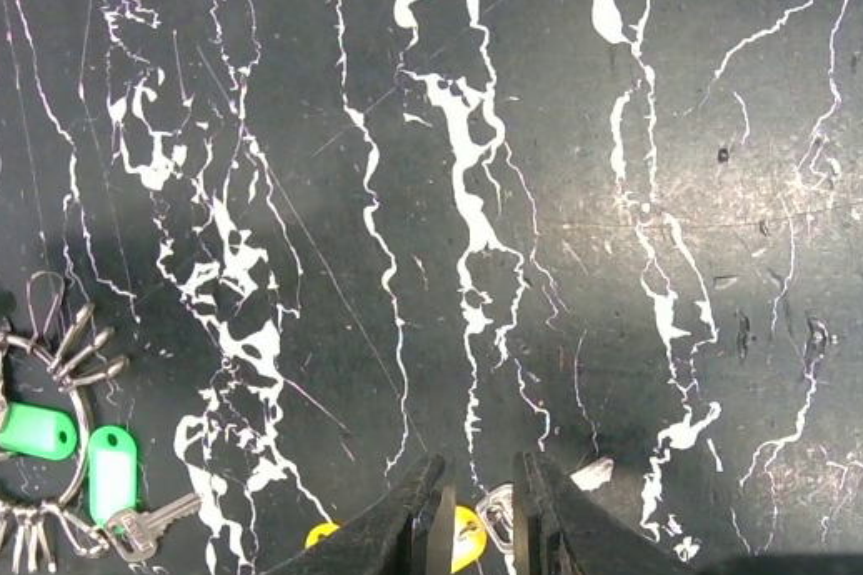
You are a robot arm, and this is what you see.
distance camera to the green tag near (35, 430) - 0.290 meters
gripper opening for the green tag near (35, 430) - 0.022 meters
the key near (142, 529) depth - 0.282 meters
